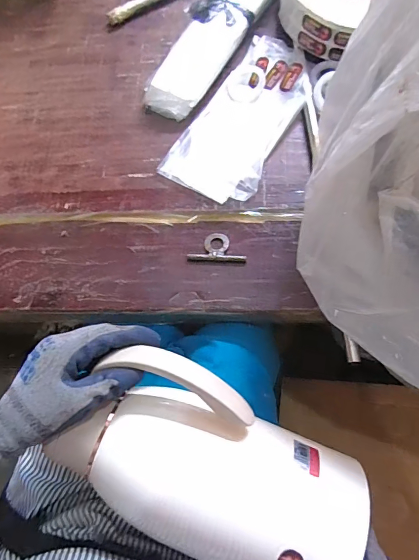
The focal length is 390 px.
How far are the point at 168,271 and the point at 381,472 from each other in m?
0.46

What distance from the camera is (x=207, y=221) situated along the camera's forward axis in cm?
50.2

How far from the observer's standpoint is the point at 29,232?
50.9 cm

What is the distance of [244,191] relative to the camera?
500mm

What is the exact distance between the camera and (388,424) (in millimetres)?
594

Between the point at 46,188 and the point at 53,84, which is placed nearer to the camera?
the point at 46,188

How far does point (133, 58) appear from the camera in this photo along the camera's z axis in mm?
609

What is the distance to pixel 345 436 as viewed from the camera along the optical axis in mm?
629

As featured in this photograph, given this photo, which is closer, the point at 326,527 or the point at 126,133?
the point at 326,527

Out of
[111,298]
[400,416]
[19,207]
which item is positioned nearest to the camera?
[111,298]

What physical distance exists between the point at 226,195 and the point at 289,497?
0.35 meters

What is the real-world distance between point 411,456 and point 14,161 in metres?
0.72

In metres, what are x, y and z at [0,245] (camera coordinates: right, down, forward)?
(-0.270, -0.045, 0.505)

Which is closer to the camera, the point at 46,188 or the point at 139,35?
the point at 46,188

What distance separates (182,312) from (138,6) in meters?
0.50

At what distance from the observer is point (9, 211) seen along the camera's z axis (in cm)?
52.2

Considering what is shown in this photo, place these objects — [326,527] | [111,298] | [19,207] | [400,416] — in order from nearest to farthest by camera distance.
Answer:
1. [326,527]
2. [111,298]
3. [19,207]
4. [400,416]

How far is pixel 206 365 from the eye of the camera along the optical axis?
0.49m

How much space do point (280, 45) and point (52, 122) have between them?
13.69 inches

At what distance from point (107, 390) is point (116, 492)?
0.292 feet

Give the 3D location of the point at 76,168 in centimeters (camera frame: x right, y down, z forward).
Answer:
(-18.3, -15.2, 53.9)

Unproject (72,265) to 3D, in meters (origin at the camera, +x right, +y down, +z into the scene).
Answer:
(-0.172, -0.017, 0.489)

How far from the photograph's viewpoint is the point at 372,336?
31.2cm
